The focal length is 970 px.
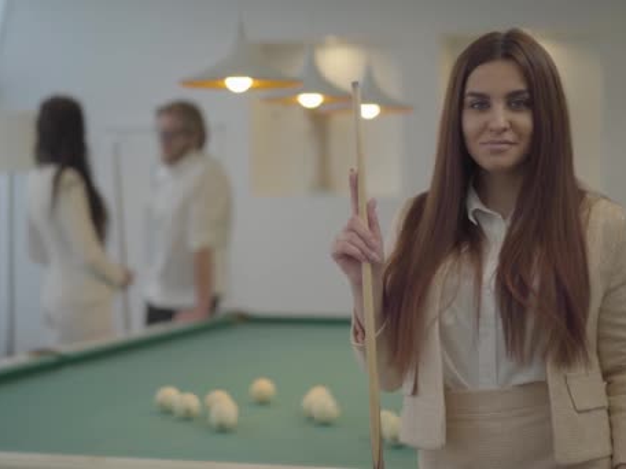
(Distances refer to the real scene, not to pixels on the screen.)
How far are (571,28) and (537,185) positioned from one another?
4.33 meters

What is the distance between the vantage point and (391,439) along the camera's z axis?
1.99 meters

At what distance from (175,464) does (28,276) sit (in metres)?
5.31

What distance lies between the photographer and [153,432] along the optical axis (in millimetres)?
2147

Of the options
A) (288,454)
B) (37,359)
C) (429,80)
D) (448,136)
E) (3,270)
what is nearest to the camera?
(448,136)

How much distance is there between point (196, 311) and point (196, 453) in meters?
2.23

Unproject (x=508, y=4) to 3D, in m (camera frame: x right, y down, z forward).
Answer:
(1.12, -1.32, 5.58)

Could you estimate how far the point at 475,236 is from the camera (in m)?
1.54

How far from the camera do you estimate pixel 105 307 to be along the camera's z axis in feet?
13.3

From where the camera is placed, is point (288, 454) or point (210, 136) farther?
point (210, 136)

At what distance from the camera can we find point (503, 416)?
1.46m

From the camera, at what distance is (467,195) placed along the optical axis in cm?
156

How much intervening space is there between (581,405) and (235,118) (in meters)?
4.71

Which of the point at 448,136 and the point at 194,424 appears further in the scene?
the point at 194,424

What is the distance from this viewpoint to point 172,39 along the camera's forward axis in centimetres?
606

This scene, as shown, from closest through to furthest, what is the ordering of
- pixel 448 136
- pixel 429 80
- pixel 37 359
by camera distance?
pixel 448 136, pixel 37 359, pixel 429 80

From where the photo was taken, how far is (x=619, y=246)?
1.46 metres

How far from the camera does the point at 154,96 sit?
6.12 meters

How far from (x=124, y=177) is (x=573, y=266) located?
5173 mm

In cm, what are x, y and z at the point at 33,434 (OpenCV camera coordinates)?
(-62, 44, 213)

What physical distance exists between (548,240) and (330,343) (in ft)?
7.07

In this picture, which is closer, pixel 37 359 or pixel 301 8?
pixel 37 359

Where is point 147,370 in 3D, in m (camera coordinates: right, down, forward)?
(-0.51, 0.42, 2.98)
